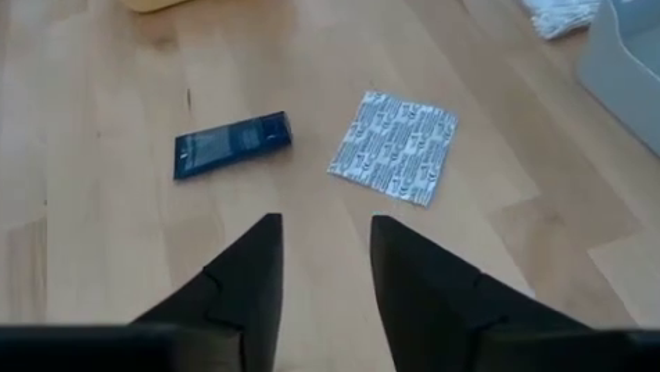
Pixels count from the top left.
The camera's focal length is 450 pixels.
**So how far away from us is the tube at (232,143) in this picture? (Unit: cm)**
roughly 37 cm

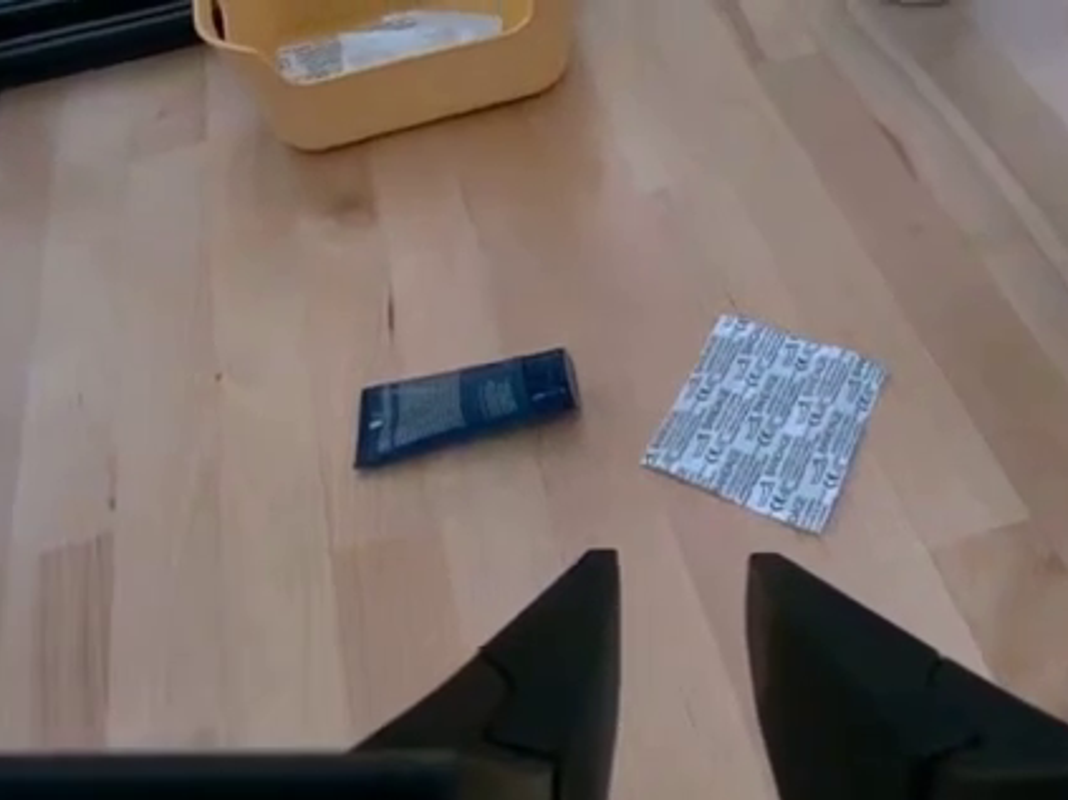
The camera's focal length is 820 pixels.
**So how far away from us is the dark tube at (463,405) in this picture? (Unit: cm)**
roughly 36 cm

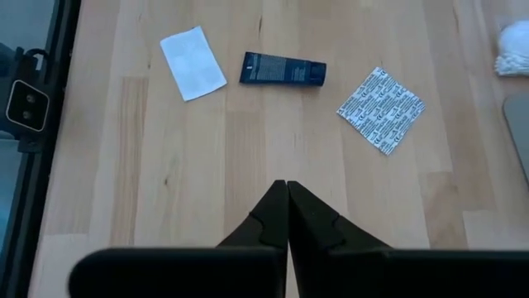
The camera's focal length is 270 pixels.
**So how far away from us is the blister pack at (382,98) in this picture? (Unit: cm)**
roughly 35 cm

